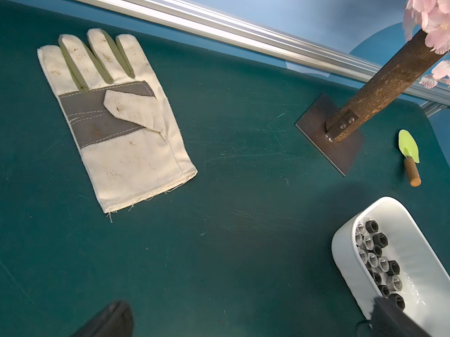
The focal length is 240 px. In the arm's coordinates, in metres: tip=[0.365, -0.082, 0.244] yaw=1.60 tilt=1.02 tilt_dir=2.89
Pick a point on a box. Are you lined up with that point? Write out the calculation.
Box: at (376, 260)
Where the gripper would land if it went straight down: (170, 299)
Gap right in the picture: about 0.333 m
Gap up in the picture: about 0.056 m
Picture right, in the arm's axes = (cos(yaw), sin(yaw)) = (cos(1.60), sin(1.60)) = (-0.029, 1.000)
Picture up, in the arm's axes = (-sin(yaw), cos(yaw)) = (-1.000, -0.029)
Move = gap right * picture right + gap up * picture up = 0.333 * (-0.029, 1.000) + 0.056 * (-1.000, -0.029) = (-0.066, 0.331) m
New position = tip + move = (0.365, -0.082) + (-0.066, 0.331) = (0.299, 0.249) m
Distance to move = sqrt((-0.066)^2 + 0.331^2) = 0.338 m
Lined up (within 0.02 m)? 0.338 >= 0.02, so no
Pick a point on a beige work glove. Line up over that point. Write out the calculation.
Beige work glove: at (119, 124)
Where the gripper would land if it went straight down: (170, 299)
Gap right in the picture: about -0.098 m
Gap up in the picture: about 0.195 m
Picture right, in the arm's axes = (cos(yaw), sin(yaw)) = (cos(1.60), sin(1.60)) = (-0.029, 1.000)
Picture up, in the arm's axes = (-sin(yaw), cos(yaw)) = (-1.000, -0.029)
Move = gap right * picture right + gap up * picture up = -0.098 * (-0.029, 1.000) + 0.195 * (-1.000, -0.029) = (-0.192, -0.104) m
New position = tip + move = (0.365, -0.082) + (-0.192, -0.104) = (0.173, -0.186) m
Distance to move = sqrt((-0.192)^2 + (-0.104)^2) = 0.218 m
Already lined up (within 0.02 m)? 0.218 >= 0.02, so no
